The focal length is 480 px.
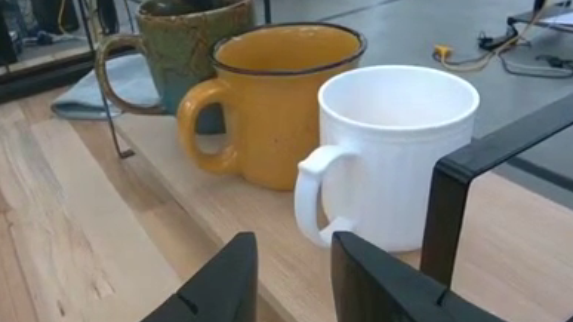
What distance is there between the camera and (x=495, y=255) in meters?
0.291

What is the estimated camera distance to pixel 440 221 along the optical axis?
0.142m

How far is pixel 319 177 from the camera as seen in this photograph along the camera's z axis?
24.3 cm

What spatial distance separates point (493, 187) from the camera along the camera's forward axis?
1.164ft

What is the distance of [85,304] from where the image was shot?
1.069 ft

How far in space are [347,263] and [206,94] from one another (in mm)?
258

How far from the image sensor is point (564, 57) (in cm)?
295.4

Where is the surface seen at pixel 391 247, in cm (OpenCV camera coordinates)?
(6.0, 5.0, 28.5)

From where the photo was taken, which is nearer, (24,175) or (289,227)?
(289,227)

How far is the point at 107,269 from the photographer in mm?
356

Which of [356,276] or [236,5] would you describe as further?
[236,5]

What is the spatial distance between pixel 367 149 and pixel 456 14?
3.889m

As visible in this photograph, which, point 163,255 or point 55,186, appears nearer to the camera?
point 163,255

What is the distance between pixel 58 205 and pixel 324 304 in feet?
0.953

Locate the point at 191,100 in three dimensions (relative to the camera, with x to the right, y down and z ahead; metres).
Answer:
(-0.067, -0.042, 0.333)

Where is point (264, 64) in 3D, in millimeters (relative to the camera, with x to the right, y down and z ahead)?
(-19, -79, 397)

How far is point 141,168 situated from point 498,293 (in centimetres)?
34.7

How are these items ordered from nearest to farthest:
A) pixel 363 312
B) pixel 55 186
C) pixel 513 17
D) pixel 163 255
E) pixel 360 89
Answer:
pixel 363 312, pixel 360 89, pixel 163 255, pixel 55 186, pixel 513 17

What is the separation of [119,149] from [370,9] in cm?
384.3

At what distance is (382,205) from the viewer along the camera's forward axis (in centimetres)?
26.5

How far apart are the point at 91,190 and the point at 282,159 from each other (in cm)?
21.7

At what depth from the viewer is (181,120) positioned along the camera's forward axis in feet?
1.110

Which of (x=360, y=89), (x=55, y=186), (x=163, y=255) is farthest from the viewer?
(x=55, y=186)
